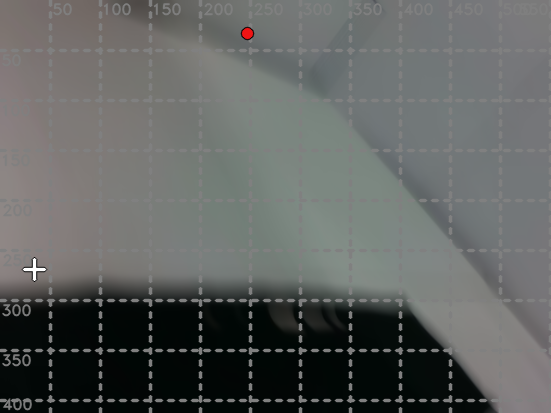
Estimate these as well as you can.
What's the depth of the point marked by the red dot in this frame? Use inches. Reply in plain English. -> The image puts the point marked by the red dot at a depth of 40.0 inches.
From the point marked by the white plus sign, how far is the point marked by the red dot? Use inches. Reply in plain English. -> The estimated distance from the point marked by the red dot to the point marked by the white plus sign is 30.5 inches.
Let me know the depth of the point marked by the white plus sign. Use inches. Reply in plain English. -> The point marked by the white plus sign appears at a camera distance of 13.9 inches.
